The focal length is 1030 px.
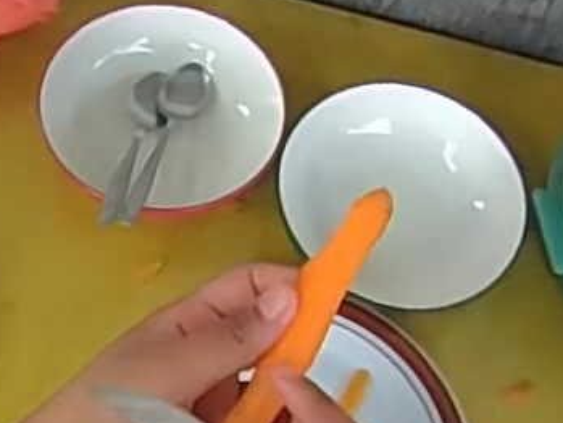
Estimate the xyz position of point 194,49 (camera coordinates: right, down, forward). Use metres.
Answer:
(-0.063, -0.117, 0.741)

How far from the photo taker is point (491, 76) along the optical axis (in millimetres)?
845

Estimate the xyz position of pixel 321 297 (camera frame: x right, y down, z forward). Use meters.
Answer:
(0.014, 0.032, 0.383)

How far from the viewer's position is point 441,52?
2.812 feet

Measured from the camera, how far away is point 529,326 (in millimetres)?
721

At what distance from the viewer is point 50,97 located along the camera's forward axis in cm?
71.9

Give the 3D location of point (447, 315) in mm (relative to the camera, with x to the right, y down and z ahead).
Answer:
(114, 72, 728)

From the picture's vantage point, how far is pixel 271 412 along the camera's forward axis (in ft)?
1.275

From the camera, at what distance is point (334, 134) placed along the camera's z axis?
73.3cm

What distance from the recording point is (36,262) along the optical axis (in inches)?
28.54

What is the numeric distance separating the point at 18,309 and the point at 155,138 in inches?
6.15

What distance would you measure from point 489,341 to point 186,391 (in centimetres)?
39.7

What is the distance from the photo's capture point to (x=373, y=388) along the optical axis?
2.277ft

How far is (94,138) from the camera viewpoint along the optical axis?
736mm
